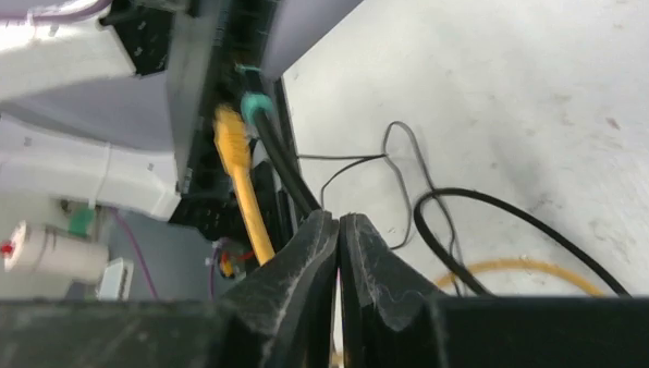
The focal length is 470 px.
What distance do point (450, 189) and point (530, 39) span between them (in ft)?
0.584

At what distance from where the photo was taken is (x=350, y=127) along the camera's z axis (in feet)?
2.042

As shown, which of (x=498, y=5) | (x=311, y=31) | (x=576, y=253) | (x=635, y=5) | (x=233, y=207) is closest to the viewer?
(x=576, y=253)

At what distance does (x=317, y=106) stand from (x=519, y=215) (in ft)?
1.166

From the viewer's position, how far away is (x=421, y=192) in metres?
0.506

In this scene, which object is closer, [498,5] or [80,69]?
[80,69]

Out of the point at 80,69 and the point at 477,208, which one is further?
the point at 477,208

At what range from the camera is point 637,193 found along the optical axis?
360 millimetres

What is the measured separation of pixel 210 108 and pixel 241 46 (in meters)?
0.034

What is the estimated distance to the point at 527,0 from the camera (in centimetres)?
49.2

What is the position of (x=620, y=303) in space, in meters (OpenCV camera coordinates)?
(0.021, 0.009, 0.033)

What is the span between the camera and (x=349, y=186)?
0.586m

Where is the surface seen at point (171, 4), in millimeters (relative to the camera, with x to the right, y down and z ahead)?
(-84, -98, 258)

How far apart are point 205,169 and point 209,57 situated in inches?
2.49

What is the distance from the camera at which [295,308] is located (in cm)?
7.6

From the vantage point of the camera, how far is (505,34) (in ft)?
1.632

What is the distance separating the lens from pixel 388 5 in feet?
2.142

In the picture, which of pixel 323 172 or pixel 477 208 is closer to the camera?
pixel 477 208

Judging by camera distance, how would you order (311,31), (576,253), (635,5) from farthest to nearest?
(311,31) > (635,5) > (576,253)

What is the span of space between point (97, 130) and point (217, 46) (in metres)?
0.760

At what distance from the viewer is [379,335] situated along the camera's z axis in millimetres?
64

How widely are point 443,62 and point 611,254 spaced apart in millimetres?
285

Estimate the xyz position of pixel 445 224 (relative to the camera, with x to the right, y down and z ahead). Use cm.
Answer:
(12.2, 4.1, 47.2)
